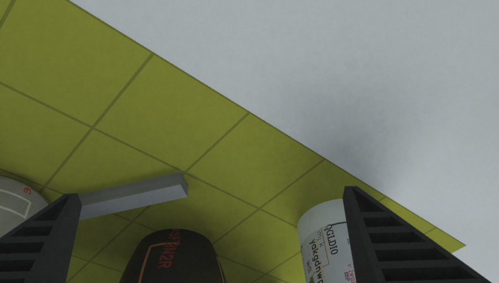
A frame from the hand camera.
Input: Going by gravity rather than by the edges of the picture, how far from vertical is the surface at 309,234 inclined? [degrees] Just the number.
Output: 1
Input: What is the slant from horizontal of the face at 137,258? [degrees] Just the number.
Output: 75
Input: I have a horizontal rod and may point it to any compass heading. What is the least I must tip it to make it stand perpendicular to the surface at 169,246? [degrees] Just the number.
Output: 16
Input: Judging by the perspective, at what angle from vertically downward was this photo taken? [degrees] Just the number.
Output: 44
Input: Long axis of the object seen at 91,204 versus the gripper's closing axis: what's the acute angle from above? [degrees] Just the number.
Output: 13
